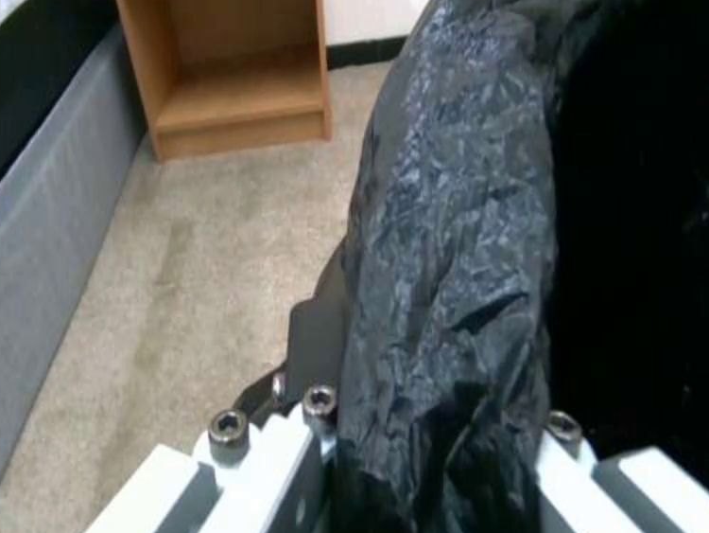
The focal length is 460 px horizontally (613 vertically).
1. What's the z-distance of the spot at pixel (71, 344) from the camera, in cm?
68.3
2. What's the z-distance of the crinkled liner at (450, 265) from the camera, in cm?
8.2
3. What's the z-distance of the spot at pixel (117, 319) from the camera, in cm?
71.4
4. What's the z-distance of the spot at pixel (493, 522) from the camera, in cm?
7.2
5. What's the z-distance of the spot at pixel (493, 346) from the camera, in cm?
7.6
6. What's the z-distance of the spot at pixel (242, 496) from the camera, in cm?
6.9
